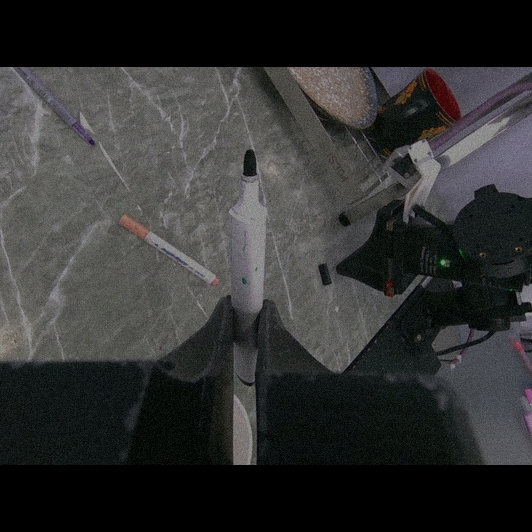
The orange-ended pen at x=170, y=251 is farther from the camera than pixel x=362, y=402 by 32cm.
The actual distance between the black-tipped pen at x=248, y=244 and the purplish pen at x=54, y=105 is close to 34cm.
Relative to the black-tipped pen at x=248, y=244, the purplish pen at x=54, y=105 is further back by 22cm.
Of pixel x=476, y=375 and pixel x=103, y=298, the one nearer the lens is pixel x=103, y=298.
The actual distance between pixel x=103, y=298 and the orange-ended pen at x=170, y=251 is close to 8cm.
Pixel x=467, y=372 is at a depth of 60cm.
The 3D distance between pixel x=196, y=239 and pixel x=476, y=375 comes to 58cm.
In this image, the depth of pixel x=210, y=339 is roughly 10cm.
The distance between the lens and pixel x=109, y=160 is 35cm.
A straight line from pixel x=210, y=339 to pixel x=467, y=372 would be 66cm long.
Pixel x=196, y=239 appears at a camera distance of 38cm.
